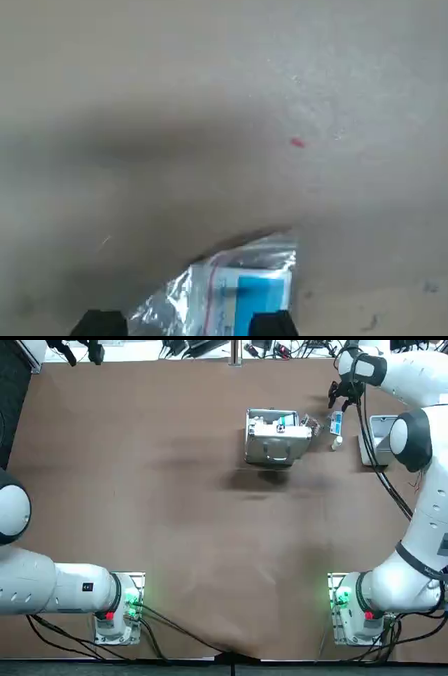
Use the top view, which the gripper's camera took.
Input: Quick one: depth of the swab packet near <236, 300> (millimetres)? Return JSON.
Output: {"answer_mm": 197}
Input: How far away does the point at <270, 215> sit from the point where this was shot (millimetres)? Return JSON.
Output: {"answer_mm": 198}
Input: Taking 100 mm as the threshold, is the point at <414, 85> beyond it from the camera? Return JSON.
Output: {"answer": true}
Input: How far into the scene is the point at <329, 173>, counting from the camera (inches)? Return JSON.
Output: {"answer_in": 7.7}
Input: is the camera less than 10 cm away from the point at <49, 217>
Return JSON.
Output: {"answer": false}
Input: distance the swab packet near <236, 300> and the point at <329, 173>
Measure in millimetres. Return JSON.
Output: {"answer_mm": 79}
